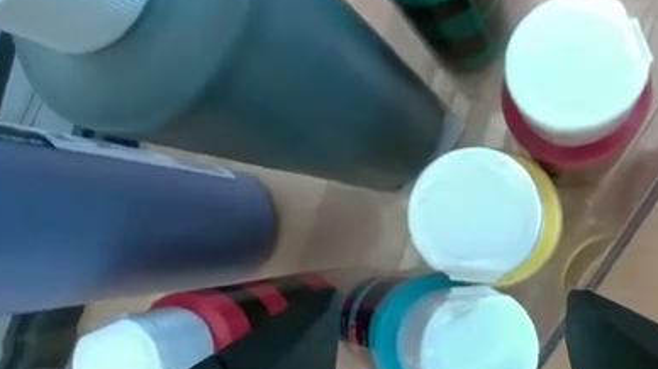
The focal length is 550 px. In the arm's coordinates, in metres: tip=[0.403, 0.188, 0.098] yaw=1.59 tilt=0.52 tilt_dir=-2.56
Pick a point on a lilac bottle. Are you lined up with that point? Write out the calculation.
Lilac bottle: pixel (19, 220)
Spot straight below the gripper: (457, 309)
Offset right in the picture ≈ -0.093 m
Offset up in the picture ≈ 0.020 m
Picture right, in the arm's axes = (cos(yaw), sin(yaw)) = (cos(1.59), sin(1.59)) = (-0.019, 1.000)
Picture up, in the arm's axes = (-sin(yaw), cos(yaw)) = (-1.000, -0.019)
Move = offset right × picture right + offset up × picture up = -0.093 × (-0.019, 1.000) + 0.020 × (-1.000, -0.019) = (-0.018, -0.093) m
Goal = tip + move = (0.403, 0.188) + (-0.018, -0.093) = (0.385, 0.095) m
Length of the move = √((-0.018)² + (-0.093)²) = 0.095 m
Lined up (within 0.02 m)? 0.095 ≥ 0.02, so no
